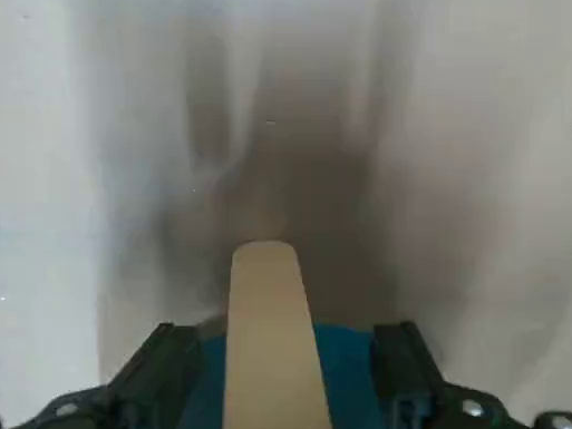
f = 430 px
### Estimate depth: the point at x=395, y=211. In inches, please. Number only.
8.8

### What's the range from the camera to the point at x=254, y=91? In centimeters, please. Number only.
18.5

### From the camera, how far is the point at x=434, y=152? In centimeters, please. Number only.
21.0

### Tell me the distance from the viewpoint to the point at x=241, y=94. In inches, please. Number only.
7.3

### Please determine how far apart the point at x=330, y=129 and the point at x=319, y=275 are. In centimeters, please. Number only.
8.5

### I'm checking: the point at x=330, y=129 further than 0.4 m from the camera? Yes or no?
No.

